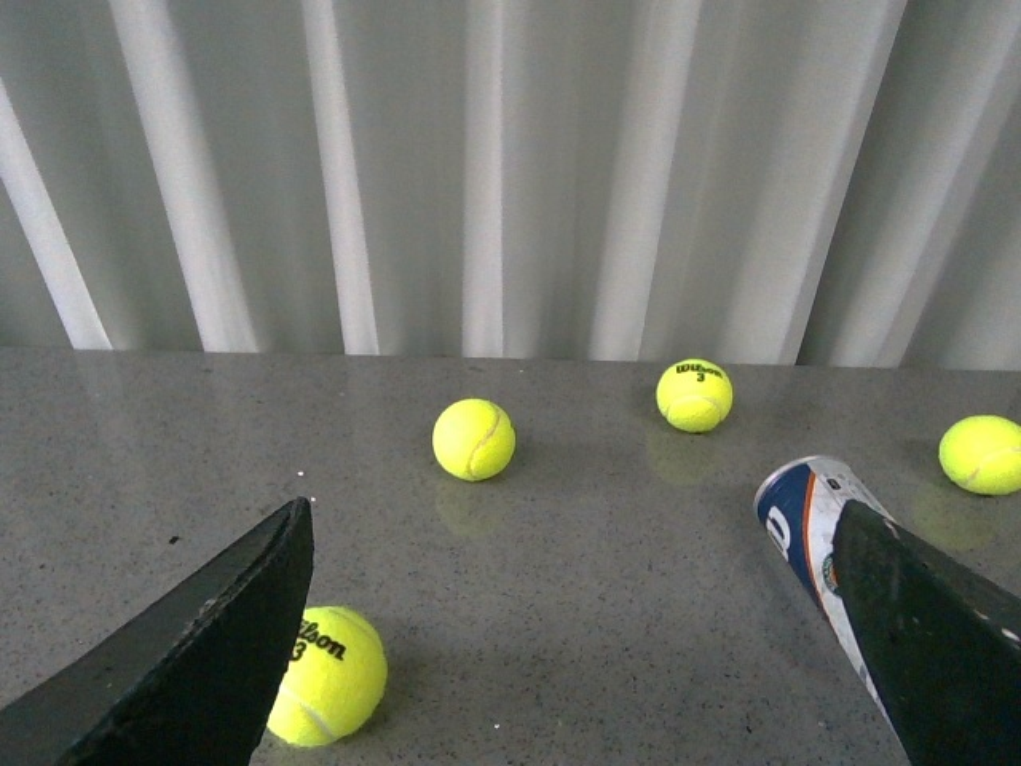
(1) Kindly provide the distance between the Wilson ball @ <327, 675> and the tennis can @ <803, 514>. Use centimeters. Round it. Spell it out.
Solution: Twenty-eight centimetres.
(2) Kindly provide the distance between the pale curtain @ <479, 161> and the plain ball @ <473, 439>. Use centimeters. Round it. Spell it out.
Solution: Twenty-eight centimetres.
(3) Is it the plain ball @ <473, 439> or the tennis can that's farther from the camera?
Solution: The plain ball.
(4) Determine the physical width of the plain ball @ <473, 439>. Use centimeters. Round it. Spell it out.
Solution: Seven centimetres.
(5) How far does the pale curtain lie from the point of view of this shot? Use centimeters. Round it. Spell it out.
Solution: Sixty-one centimetres.
